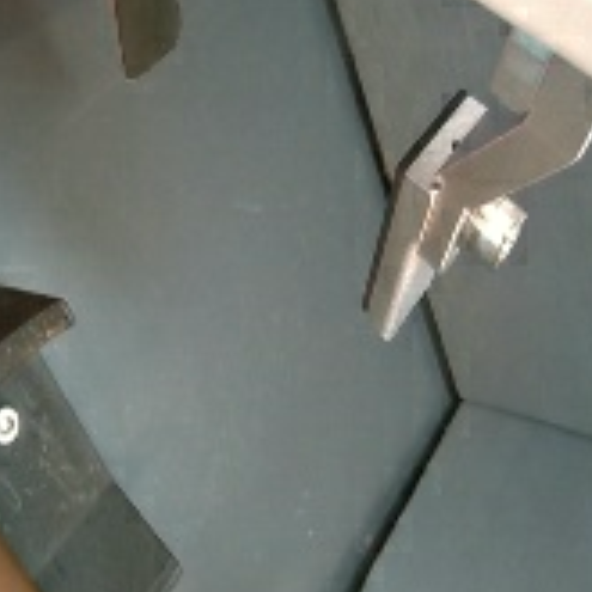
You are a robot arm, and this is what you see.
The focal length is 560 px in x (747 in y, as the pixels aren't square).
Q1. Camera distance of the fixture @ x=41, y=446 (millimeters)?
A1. The depth is 207 mm.

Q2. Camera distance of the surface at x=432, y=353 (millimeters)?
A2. The depth is 388 mm.

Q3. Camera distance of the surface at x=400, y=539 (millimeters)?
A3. The depth is 350 mm.

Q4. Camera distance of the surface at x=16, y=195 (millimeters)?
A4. The depth is 203 mm.

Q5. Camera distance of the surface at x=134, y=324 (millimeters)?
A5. The depth is 240 mm.

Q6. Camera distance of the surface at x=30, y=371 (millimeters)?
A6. The depth is 204 mm.

